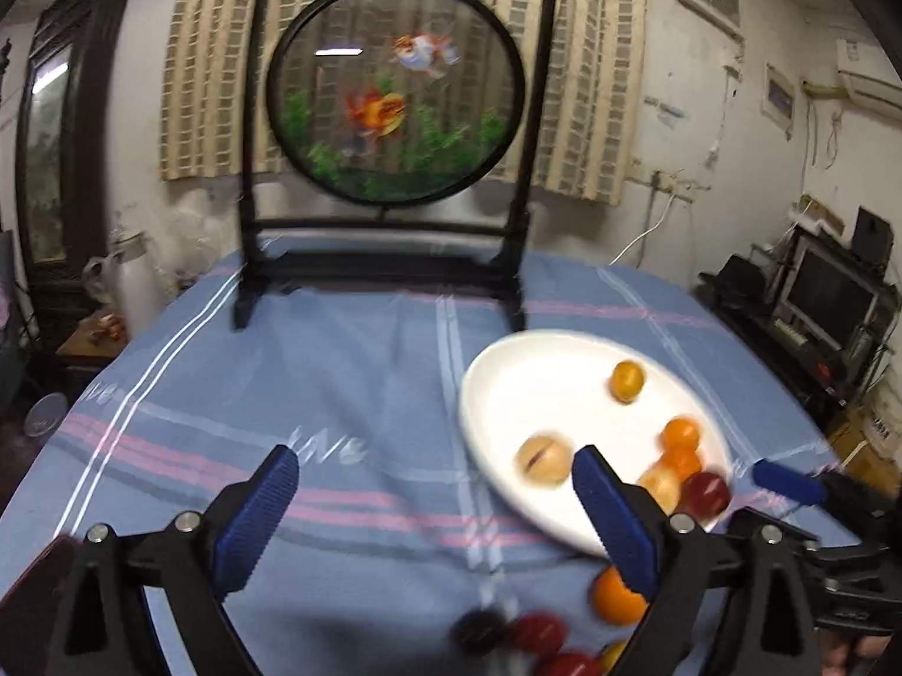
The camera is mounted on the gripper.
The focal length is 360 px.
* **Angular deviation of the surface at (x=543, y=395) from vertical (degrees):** 86°
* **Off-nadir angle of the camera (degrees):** 57°
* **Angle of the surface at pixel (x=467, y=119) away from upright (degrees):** 1°
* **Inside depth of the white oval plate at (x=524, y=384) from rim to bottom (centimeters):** 3 cm
